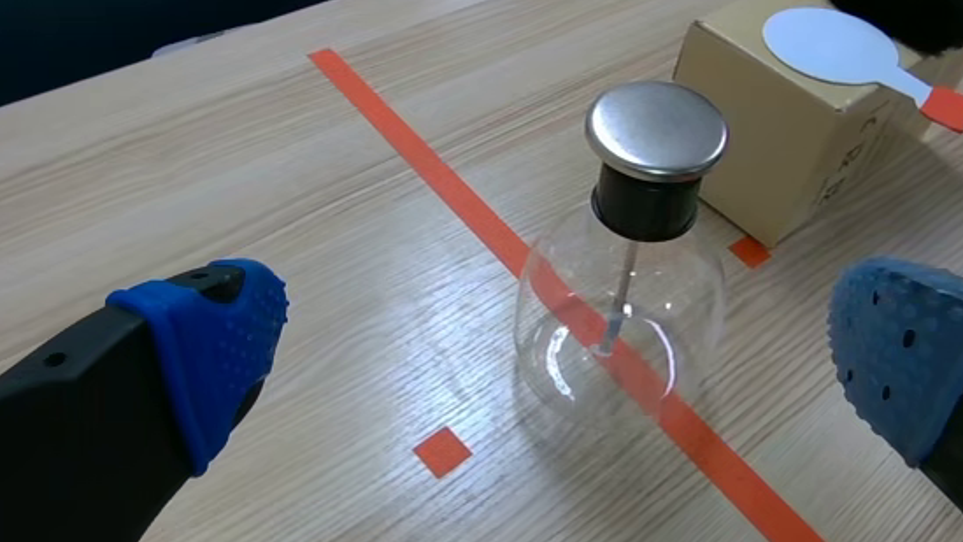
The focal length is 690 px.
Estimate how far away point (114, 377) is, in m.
0.076
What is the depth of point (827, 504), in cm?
30.4
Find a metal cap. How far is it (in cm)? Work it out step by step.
Location: (656, 132)
Endpoints: (586, 132), (727, 132)
Span in pixels = 727 − 586 = 141 px
True span ≈ 4.7 cm
Distance = focal length × true span ÷ span in pixels = 690 × 4.7 ÷ 141 = 23.0 cm
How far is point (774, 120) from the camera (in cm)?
35.6
